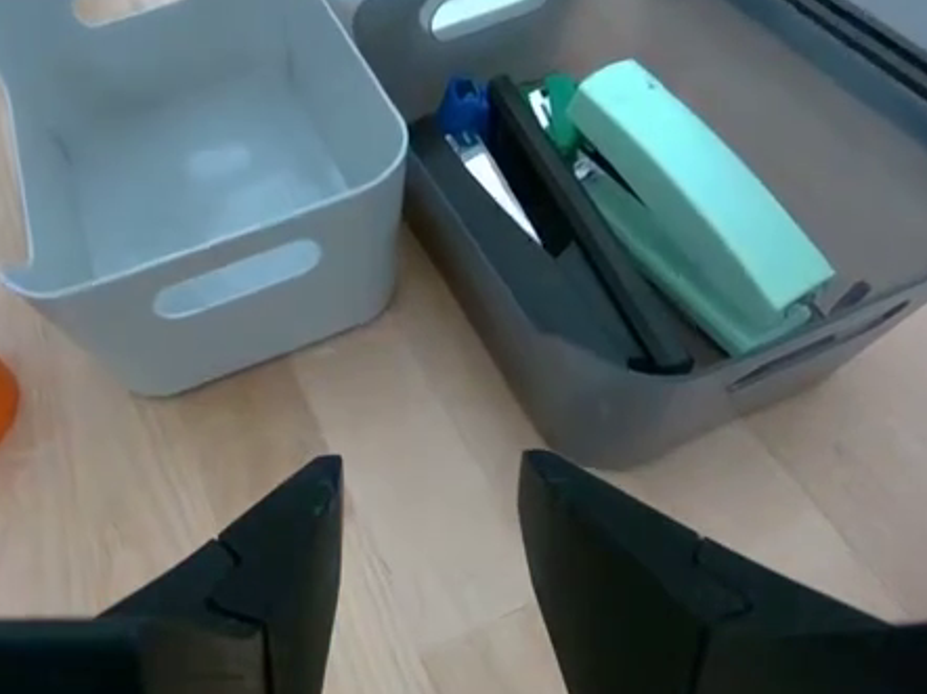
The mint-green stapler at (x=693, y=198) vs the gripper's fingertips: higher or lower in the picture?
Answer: higher
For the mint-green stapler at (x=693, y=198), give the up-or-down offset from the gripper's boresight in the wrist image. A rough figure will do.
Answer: 27mm up
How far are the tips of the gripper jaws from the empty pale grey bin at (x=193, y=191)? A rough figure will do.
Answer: 260mm
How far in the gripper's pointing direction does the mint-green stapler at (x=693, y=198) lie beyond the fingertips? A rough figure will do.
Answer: 147mm
